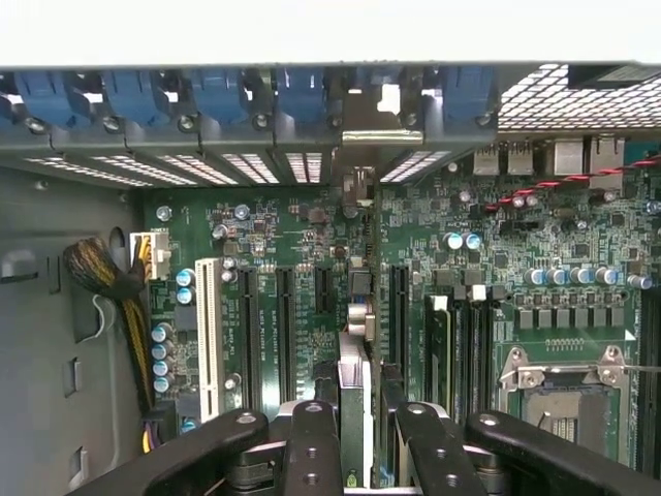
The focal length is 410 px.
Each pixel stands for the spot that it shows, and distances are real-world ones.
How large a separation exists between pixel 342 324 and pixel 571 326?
0.417 ft

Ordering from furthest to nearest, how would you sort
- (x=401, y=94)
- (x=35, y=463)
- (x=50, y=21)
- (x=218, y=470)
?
(x=35, y=463) > (x=401, y=94) > (x=218, y=470) > (x=50, y=21)

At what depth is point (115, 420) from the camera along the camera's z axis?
0.644ft

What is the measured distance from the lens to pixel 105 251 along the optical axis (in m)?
0.156

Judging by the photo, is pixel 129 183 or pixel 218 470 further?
pixel 129 183

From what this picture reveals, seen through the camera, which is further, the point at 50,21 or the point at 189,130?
the point at 189,130

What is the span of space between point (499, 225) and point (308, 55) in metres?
0.183

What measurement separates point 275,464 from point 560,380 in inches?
7.73

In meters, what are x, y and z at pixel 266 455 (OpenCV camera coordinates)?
(-0.015, 0.047, 0.094)

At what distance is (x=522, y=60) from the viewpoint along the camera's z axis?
0.234 feet

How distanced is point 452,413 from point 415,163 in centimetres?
14.9

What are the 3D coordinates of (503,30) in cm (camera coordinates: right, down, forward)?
(3.0, -3.9, 7.0)

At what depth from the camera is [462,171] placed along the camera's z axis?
0.218m

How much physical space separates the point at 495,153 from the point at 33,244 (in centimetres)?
20.5

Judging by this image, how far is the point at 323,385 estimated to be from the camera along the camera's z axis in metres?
0.131

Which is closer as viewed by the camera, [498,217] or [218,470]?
[218,470]

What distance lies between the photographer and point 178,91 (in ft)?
0.348

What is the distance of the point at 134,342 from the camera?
20.8 cm

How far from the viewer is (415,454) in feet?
0.274

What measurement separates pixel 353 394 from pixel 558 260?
15.9cm

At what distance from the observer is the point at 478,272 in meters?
0.221

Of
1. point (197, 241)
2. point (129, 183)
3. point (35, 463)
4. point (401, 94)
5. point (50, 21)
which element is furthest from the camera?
point (197, 241)

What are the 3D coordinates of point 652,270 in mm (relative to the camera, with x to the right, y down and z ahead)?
(183, 10, 228)
